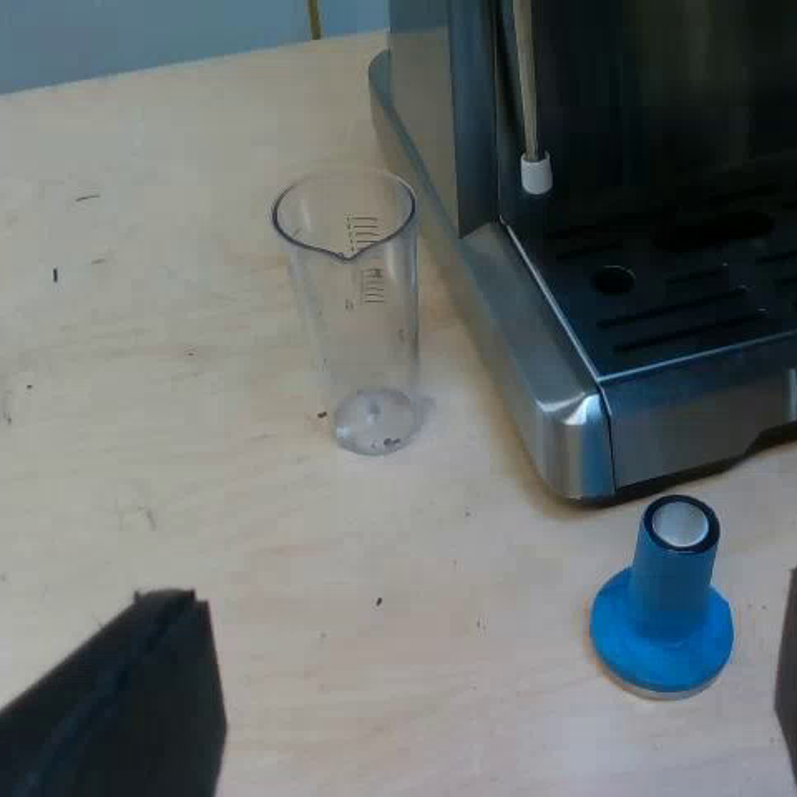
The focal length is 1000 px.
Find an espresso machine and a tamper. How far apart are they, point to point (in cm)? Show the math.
Espresso machine: at (713, 299), depth ≈ 41.4 cm
Tamper: at (663, 598), depth ≈ 33.8 cm
Difference across the image ≈ 11.5 cm
Depth difference = 41.4 − 33.8 = 7.6 cm
Total distance = √(difference across the image² + depth difference²) = √(11.5² + 7.6²) = 13.8 cm
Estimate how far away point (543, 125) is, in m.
0.43
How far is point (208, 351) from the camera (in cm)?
48.6
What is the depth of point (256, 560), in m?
0.40
